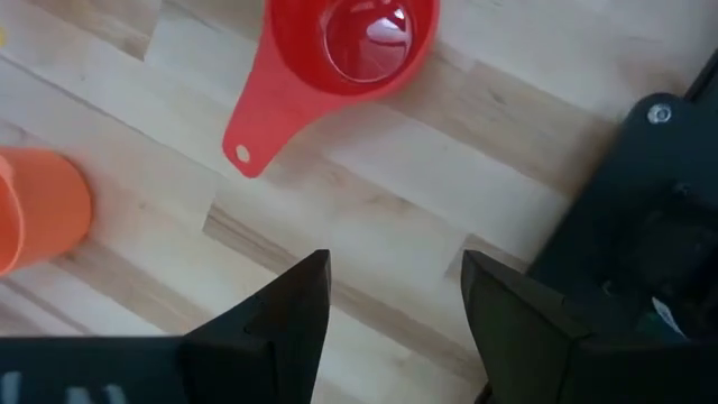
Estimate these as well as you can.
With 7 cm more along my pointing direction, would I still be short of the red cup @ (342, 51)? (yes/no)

yes

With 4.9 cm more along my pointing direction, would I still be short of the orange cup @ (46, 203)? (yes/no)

yes

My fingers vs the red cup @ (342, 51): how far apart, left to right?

left: 2.3 cm

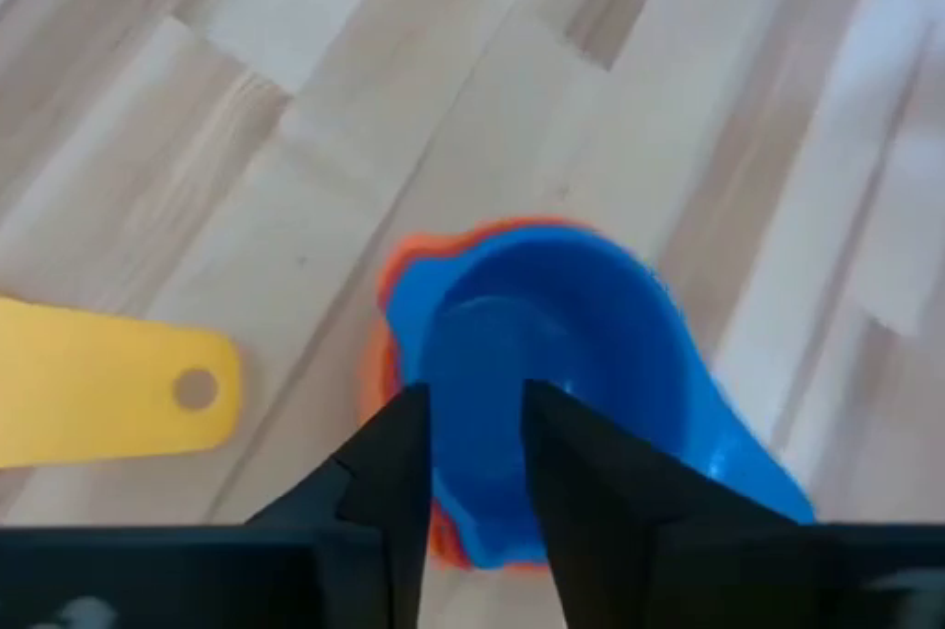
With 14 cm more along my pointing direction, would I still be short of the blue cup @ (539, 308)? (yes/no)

no

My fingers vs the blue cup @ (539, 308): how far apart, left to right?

right: 2.4 cm

